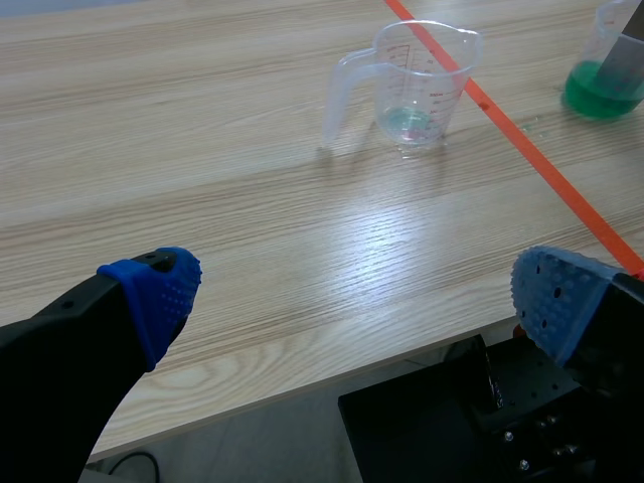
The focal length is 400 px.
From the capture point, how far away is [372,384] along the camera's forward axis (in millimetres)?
497

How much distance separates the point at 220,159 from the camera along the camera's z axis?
1.246ft

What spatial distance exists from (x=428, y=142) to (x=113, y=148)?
31.1 centimetres

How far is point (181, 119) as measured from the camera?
413 millimetres

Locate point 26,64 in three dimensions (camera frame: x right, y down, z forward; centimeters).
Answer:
(-35.4, -21.9, 46.5)

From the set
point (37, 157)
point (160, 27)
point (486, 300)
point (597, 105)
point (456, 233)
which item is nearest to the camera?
point (486, 300)

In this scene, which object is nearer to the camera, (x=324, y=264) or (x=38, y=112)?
(x=324, y=264)

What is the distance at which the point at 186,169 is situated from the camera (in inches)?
14.64

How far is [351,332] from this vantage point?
28.2 cm

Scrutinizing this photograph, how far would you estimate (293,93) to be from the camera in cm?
44.3

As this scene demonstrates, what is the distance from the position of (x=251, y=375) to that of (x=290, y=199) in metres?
0.16

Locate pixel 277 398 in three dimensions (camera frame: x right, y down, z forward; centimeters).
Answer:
(-3.2, 9.9, 26.1)

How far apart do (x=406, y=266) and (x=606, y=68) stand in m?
0.29

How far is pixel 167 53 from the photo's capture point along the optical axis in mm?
486

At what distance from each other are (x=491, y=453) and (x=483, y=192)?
0.29 m

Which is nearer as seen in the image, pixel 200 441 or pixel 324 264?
pixel 324 264

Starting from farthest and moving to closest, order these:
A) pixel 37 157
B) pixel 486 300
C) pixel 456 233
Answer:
pixel 37 157 > pixel 456 233 > pixel 486 300

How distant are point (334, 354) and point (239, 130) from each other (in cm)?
25.3

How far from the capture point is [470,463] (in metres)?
0.43

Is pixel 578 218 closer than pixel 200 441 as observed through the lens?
Yes

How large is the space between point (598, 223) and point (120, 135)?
45.8cm

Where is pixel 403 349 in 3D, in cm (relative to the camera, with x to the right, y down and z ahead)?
(5.4, 7.0, 27.6)

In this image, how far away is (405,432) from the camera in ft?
1.49
